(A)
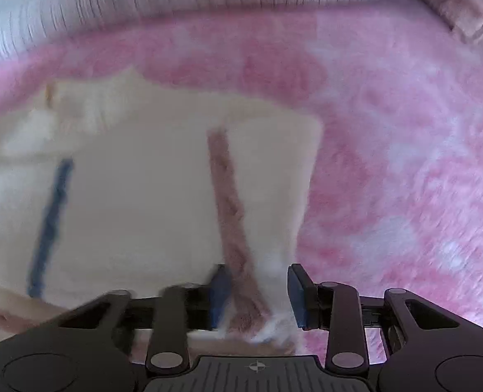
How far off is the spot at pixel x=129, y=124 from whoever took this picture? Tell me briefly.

The depth of the spot at pixel x=129, y=124 is 0.250 metres.

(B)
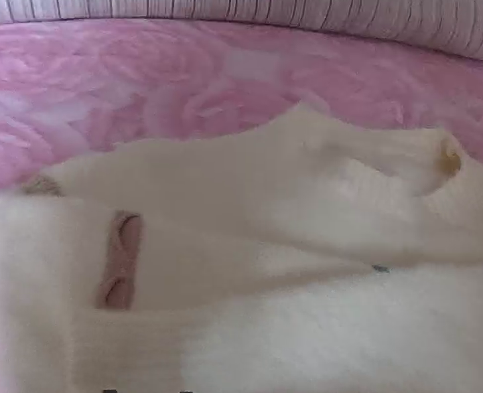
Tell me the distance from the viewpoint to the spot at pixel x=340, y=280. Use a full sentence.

The camera sees the spot at pixel x=340, y=280 at a depth of 0.231 metres.

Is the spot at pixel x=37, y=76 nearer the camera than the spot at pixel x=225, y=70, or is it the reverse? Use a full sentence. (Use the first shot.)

From the camera's viewpoint, the closer of the spot at pixel x=37, y=76 and the spot at pixel x=225, y=70 is the spot at pixel x=225, y=70.

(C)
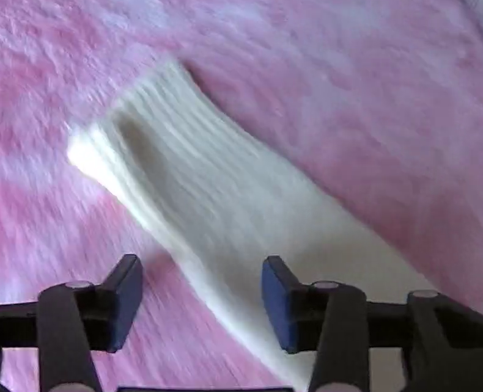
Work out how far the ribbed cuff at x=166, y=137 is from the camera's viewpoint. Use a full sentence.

The ribbed cuff at x=166, y=137 lies at roughly 0.196 metres from the camera.

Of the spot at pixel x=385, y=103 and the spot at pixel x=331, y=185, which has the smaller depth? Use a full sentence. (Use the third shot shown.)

Between the spot at pixel x=331, y=185 and the spot at pixel x=385, y=103, the nearer to the camera turns out to be the spot at pixel x=331, y=185.

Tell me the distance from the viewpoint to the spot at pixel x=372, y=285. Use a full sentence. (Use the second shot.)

From where the picture was taken, the spot at pixel x=372, y=285 is about 0.233 metres away.

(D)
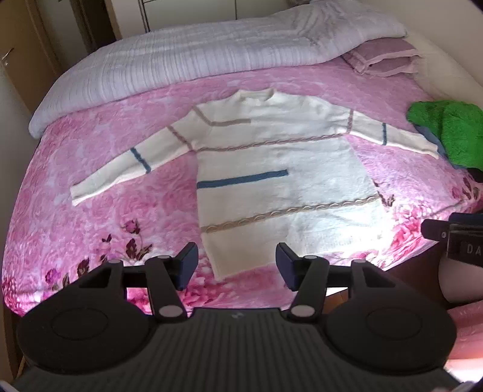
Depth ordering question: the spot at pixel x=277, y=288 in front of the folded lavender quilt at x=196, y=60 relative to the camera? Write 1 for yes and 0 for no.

1

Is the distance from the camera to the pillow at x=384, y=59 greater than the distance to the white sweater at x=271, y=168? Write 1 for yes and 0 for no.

1

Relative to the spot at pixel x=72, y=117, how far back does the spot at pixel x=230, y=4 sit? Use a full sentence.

With the spot at pixel x=72, y=117 set to zero depth, the spot at pixel x=230, y=4 sits at 0.837 metres.

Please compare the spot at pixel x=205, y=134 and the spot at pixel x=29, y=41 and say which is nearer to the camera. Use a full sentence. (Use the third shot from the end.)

Out of the spot at pixel x=205, y=134 and the spot at pixel x=29, y=41, closest to the camera is the spot at pixel x=205, y=134.

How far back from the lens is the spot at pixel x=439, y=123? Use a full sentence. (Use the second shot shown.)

Looking through the camera, the spot at pixel x=439, y=123 is about 0.413 metres away.

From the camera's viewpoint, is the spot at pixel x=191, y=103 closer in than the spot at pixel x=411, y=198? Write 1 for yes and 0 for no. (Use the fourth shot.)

0

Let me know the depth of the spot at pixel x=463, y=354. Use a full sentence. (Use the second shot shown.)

The spot at pixel x=463, y=354 is at a depth of 0.216 metres.

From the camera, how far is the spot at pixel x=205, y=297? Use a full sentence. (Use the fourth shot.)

Along the camera's viewing axis, the spot at pixel x=205, y=297 is 0.402 metres out.

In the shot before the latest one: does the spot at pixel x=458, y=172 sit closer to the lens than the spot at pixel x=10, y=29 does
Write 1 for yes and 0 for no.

0

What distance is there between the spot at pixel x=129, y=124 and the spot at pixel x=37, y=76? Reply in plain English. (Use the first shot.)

Straight-line distance, the spot at pixel x=129, y=124 to the spot at pixel x=37, y=76: 0.262 metres.

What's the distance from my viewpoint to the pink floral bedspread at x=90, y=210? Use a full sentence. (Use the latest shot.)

The distance from the camera to the pink floral bedspread at x=90, y=210 comes out to 0.518 metres.

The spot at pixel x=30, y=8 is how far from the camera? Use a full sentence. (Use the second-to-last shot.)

The z-distance from the camera to the spot at pixel x=30, y=8 is 0.189 metres.

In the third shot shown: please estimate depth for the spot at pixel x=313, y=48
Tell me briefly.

The spot at pixel x=313, y=48 sits 0.297 metres from the camera.

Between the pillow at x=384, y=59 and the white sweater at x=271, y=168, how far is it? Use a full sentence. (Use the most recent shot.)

The 3D distance between the white sweater at x=271, y=168 and the pillow at x=384, y=59 comes to 0.951 metres.

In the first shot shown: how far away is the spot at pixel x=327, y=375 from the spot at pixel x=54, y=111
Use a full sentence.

Going straight from the spot at pixel x=54, y=111 to the spot at pixel x=327, y=375 covers 0.352 metres.

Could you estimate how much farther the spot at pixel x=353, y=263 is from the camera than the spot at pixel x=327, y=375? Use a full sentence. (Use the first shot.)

Behind the spot at pixel x=327, y=375, at a greater camera distance, sits the spot at pixel x=353, y=263, by 0.121 metres.

